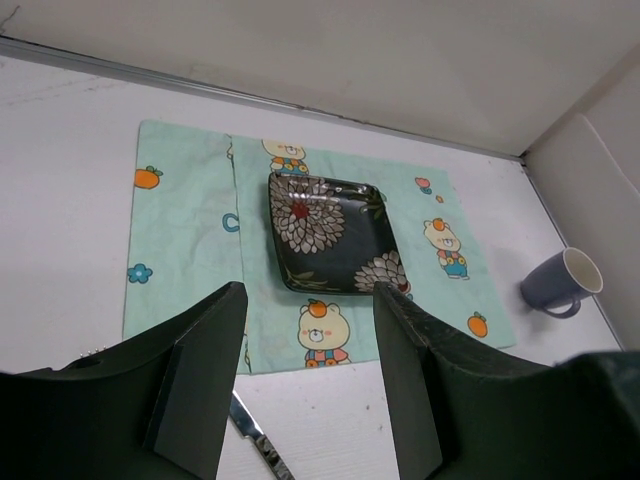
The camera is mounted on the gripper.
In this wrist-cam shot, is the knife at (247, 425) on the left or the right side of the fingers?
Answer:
Left
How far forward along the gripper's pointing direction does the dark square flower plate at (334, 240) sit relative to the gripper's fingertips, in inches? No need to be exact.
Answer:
Approx. 11 in
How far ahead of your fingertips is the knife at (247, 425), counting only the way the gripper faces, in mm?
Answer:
Approx. 27 mm
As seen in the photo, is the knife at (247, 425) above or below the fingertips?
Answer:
Below
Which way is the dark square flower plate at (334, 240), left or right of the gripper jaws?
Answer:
Right
